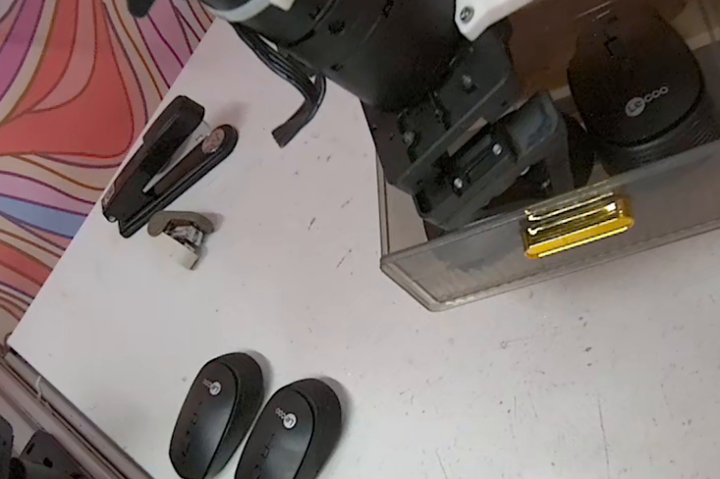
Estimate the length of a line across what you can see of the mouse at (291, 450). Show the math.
Actual span: about 5.6 cm
Edge pixels: (251, 431), (322, 466)
Apparent span = sqrt((322 - 251)^2 + (466 - 431)^2) = 79 px
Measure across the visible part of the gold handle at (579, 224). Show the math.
Actual span: about 5.3 cm
Edge pixels: (523, 236), (631, 214)
Apparent span = sqrt((631 - 523)^2 + (236 - 214)^2) = 110 px
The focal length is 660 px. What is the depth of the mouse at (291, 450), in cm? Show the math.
Distance from the camera = focal length * actual span / apparent span = 660 * 5.6 / 79 = 46.8 cm
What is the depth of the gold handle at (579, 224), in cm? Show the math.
Distance from the camera = focal length * actual span / apparent span = 660 * 5.3 / 110 = 31.8 cm
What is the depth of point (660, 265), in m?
0.409
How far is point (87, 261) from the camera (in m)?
0.700
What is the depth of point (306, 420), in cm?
44.9
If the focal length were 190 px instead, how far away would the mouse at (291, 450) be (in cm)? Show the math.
Distance from the camera = focal length * actual span / apparent span = 190 * 5.6 / 79 = 13.5 cm
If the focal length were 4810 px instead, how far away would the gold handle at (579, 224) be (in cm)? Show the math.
Distance from the camera = focal length * actual span / apparent span = 4810 * 5.3 / 110 = 231.8 cm
